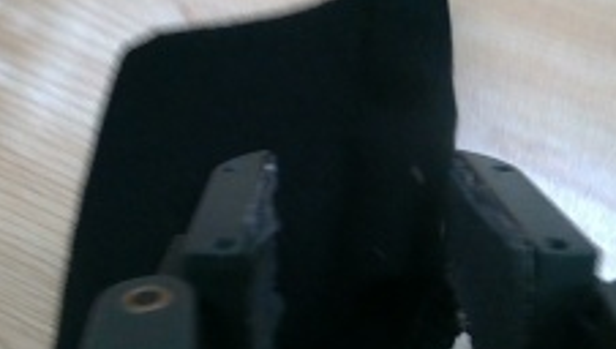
[INFO] the point at (246, 249) distance from viewpoint: 2.9 inches
[INFO] camera range to the point at (50, 47): 6.5 inches
[INFO] the point at (183, 175) depth: 6.1 inches
[INFO] the point at (12, 254) z distance from camera: 6.0 inches
